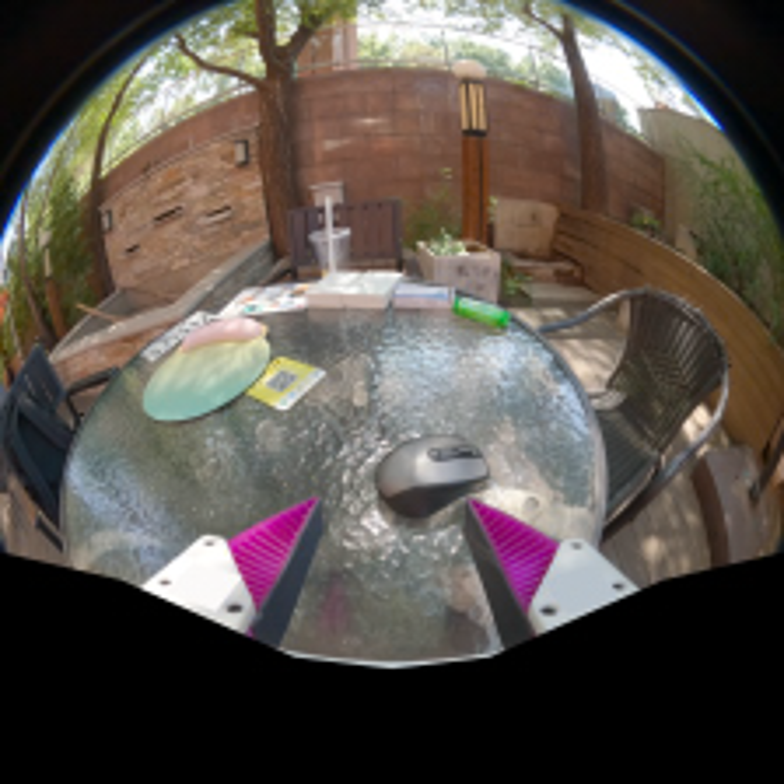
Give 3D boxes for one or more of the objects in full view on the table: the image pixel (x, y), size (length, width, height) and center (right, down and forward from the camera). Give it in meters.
- gray computer mouse: [418, 477]; [0.085, 0.050, 0.035]; [0.032, 0.067, 0.232] m

